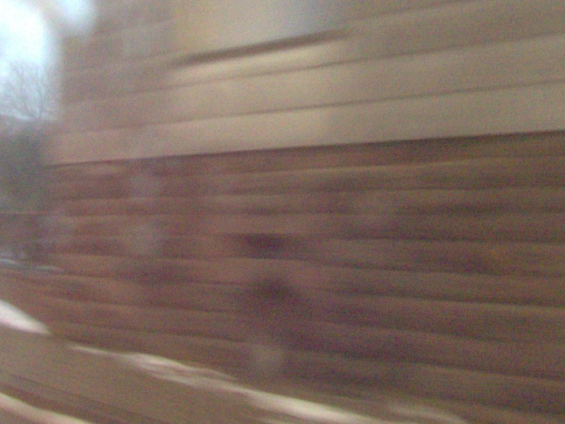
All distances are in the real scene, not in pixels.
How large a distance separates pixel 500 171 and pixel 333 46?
1298mm

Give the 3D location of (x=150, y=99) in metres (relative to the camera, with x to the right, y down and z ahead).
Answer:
(-1.07, -0.88, 4.52)

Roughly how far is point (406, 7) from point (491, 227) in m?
1.43

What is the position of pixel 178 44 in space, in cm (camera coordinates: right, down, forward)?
(-82, -129, 443)

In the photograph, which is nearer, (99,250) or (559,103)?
(559,103)

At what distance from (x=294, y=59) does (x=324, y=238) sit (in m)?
1.24

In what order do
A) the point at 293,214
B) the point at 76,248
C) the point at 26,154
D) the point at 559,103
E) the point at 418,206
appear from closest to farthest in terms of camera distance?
1. the point at 559,103
2. the point at 418,206
3. the point at 293,214
4. the point at 76,248
5. the point at 26,154

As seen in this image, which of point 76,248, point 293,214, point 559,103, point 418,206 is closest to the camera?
point 559,103

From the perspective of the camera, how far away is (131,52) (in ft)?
15.0

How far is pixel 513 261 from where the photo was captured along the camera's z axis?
12.0ft

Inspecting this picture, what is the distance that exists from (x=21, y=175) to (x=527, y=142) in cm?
1477

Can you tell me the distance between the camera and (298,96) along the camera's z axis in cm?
411

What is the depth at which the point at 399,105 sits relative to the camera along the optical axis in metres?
3.88

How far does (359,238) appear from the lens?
3977mm

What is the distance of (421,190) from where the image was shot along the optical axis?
3840 millimetres

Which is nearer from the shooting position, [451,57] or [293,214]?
[451,57]

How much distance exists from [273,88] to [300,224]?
3.18 ft

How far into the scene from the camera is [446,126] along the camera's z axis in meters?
3.79

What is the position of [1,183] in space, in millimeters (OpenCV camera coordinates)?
(-6017, -556, 11577)

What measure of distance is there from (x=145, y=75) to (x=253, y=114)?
40.2 inches

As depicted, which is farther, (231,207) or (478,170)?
(231,207)

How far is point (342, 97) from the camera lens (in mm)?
3995

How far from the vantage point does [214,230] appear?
4.36 meters
